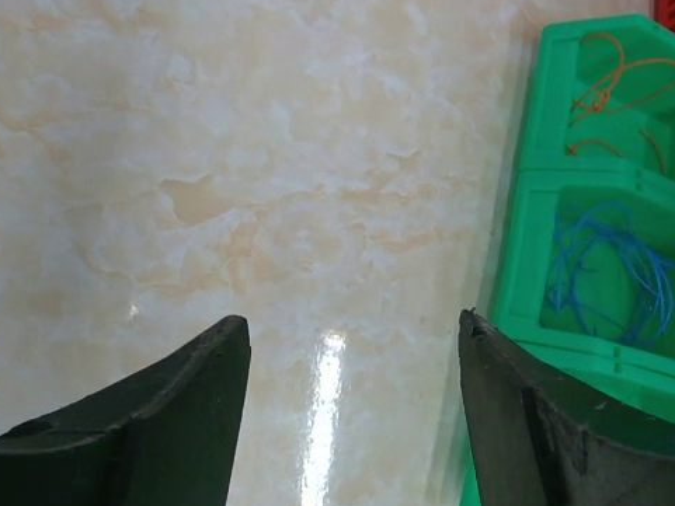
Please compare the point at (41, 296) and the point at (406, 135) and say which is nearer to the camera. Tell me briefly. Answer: I'd say the point at (41, 296).
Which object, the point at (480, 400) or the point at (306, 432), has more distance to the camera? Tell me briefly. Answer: The point at (306, 432).
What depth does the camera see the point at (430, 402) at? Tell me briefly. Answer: I'd estimate 371 mm.
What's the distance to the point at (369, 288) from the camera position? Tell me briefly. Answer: I'd say 362 mm.
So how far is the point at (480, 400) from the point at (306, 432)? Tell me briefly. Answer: Around 234 mm, point to point.
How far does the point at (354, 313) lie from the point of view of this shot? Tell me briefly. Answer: Roughly 357 mm.
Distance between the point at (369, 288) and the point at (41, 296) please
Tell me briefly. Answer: I'd say 192 mm.
